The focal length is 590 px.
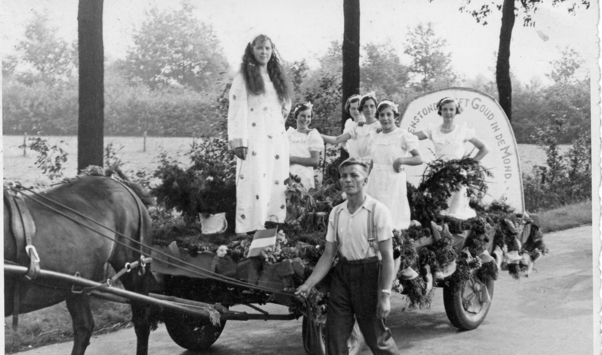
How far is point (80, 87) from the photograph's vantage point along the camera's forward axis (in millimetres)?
5895

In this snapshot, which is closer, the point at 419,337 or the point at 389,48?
the point at 419,337

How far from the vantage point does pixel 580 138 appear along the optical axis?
10.8 meters

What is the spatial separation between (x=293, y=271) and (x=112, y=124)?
4.00 meters

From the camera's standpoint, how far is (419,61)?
9.64m

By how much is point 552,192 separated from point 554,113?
1.50 metres

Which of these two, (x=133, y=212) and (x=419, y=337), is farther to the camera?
(x=419, y=337)

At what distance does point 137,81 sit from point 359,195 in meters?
4.37

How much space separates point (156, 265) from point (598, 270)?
3.38 metres

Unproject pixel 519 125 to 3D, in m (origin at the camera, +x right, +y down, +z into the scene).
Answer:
(4.07, -0.97, 10.98)

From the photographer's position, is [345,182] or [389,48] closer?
[345,182]

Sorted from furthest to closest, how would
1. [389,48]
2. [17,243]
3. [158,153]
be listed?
[389,48] → [158,153] → [17,243]

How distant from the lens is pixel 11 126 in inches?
241

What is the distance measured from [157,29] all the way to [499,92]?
526 centimetres

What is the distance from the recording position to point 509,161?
6.69 metres

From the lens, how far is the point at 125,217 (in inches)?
163

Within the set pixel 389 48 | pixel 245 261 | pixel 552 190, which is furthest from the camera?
pixel 552 190

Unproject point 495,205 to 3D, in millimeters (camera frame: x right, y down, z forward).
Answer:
(2044, 295, 6203)

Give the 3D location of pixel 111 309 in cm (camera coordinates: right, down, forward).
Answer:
(-188, 130, 586)

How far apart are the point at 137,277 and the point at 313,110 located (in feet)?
15.6

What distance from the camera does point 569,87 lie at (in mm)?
8969

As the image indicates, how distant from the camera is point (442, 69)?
982cm

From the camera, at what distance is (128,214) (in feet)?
13.7
